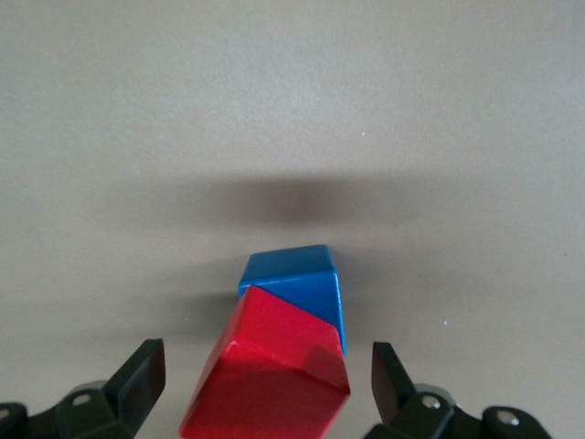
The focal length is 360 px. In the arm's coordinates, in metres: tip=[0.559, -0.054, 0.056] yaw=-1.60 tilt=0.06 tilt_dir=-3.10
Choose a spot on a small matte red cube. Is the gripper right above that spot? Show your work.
Small matte red cube: at (267, 375)
Going straight down, the gripper lands at: (271, 349)
Gap right in the image ≈ 0.000 m
Gap up in the image ≈ 0.009 m, after correcting for the viewing angle (in raw pixels, the point is below the landing spot)
Image right, in the arm's axes = (cos(yaw), sin(yaw)) = (cos(-1.60), sin(-1.60)) = (-0.029, -1.000)
Image up, in the arm's axes = (-sin(yaw), cos(yaw)) = (1.000, -0.029)
Move = gap right × image right + gap up × image up = 0.000 × (-0.029, -1.000) + 0.009 × (1.000, -0.029) = (0.009, 0.000) m
New position = tip + move = (0.559, -0.054) + (0.009, 0.000) = (0.568, -0.054) m
Distance to move = √(0.009² + 0.000²) = 0.009 m
Lined up (within 0.02 m)? 0.009 < 0.02, so yes
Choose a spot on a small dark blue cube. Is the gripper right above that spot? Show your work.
Small dark blue cube: at (303, 278)
Going straight down, the gripper lands at: (271, 349)
Gap right in the image ≈ 0.015 m
Gap up in the image ≈ 0.030 m
Image right, in the arm's axes = (cos(yaw), sin(yaw)) = (cos(-1.60), sin(-1.60)) = (-0.029, -1.000)
Image up, in the arm's axes = (-sin(yaw), cos(yaw)) = (1.000, -0.029)
Move = gap right × image right + gap up × image up = 0.015 × (-0.029, -1.000) + 0.030 × (1.000, -0.029) = (0.030, -0.016) m
New position = tip + move = (0.559, -0.054) + (0.030, -0.016) = (0.589, -0.070) m
Distance to move = √(0.030² + (-0.016)²) = 0.034 m
Lined up (within 0.02 m)? 0.034 ≥ 0.02, so no
